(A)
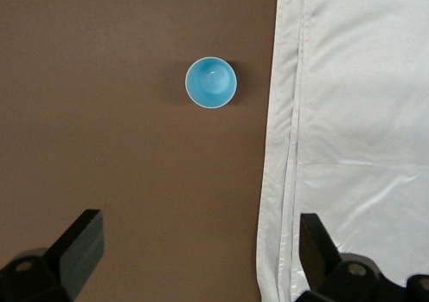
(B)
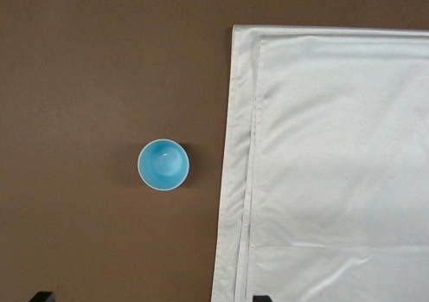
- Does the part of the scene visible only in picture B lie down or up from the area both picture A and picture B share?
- up
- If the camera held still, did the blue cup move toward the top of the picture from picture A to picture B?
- no
